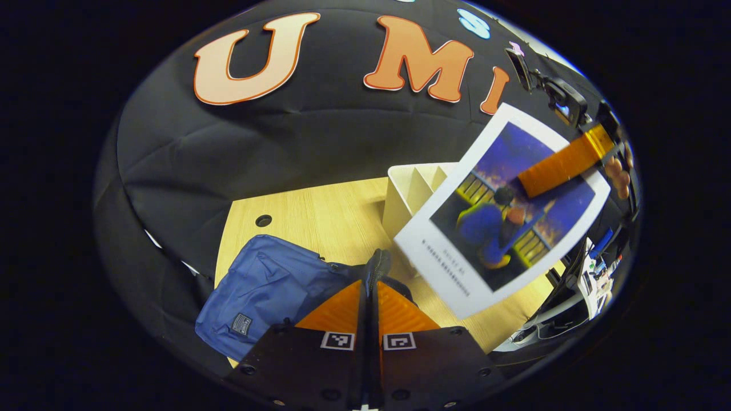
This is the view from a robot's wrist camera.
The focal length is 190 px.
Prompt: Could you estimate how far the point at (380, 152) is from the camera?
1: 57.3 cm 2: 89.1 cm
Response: 1

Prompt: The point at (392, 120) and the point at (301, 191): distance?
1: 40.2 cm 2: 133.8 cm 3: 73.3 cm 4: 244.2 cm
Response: 1

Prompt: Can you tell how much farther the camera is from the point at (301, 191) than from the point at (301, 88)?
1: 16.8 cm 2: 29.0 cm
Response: 2

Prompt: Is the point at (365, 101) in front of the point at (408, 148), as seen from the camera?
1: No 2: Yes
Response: 2

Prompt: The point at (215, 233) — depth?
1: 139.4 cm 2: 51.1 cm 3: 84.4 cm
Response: 2

